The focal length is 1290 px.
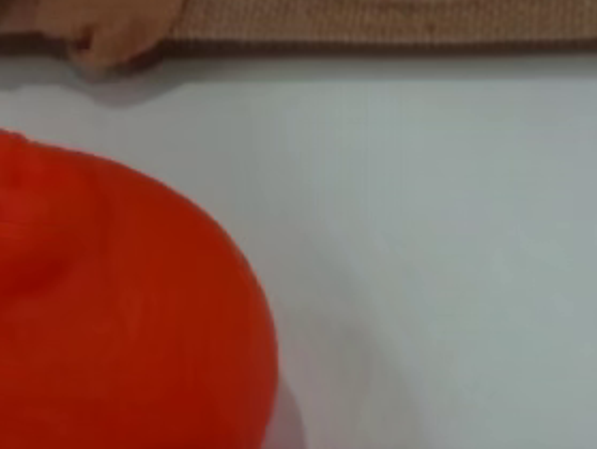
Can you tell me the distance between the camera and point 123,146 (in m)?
0.337

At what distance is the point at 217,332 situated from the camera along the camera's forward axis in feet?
0.771

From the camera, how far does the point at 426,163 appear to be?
0.319 m

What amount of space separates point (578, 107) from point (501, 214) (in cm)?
3.9

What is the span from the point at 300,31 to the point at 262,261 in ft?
0.219

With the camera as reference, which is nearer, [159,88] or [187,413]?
[187,413]

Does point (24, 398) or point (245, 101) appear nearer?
point (24, 398)

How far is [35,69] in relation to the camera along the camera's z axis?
36.1cm

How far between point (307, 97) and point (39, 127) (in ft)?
0.233

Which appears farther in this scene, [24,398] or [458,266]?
[458,266]

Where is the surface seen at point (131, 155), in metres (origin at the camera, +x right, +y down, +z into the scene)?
(-0.043, -0.018, 0.335)

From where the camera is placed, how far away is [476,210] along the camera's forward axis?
0.308 meters

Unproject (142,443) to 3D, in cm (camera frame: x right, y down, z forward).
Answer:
(-2.7, 3.8, 22.3)

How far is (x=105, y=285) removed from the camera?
0.224 m

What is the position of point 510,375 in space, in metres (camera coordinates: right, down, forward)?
(0.046, 0.033, 0.278)

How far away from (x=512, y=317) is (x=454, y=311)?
0.013 metres

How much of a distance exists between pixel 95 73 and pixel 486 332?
0.136m

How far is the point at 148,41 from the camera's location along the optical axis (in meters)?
0.341

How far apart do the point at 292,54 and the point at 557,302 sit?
107mm

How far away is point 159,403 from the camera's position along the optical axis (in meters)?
0.224

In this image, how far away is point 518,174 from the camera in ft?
1.028
